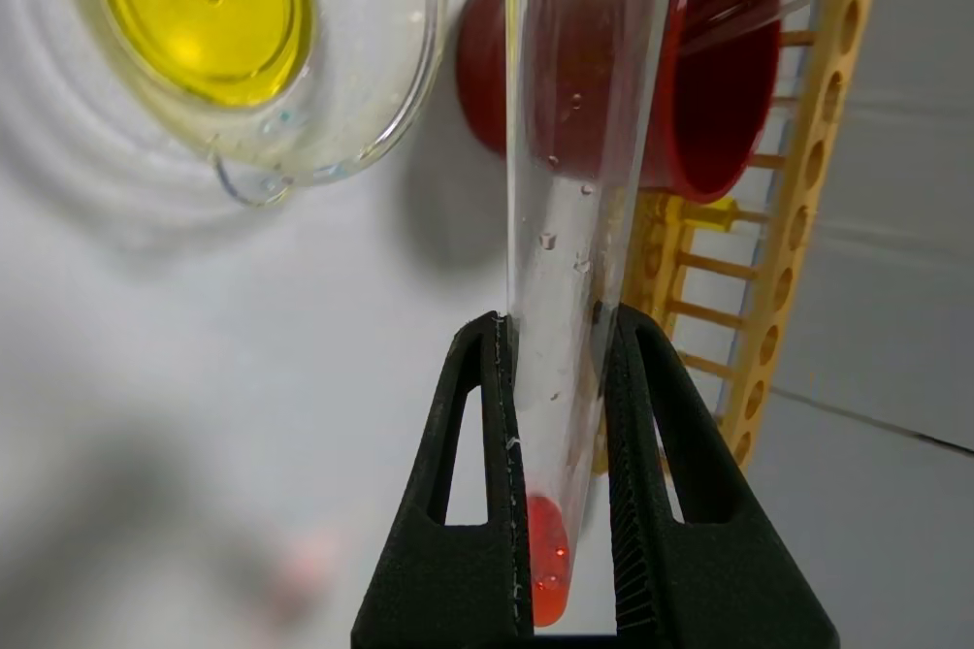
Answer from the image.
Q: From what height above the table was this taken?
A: The camera is at 17.6 centimetres.
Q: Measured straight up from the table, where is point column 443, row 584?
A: It's 12.9 centimetres up.
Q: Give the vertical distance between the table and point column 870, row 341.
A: Its height is 10.4 centimetres.
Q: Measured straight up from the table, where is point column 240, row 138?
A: It's 0.0 centimetres up.
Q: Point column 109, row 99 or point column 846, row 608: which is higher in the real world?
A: Point column 846, row 608 is higher.
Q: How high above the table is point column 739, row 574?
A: It's 15.9 centimetres up.
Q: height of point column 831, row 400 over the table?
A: Its height is 9.0 centimetres.
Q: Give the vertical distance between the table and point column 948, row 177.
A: It's 12.0 centimetres up.
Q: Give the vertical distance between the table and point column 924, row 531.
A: Its height is 17.5 centimetres.
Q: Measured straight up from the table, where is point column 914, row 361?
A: It's 13.5 centimetres up.
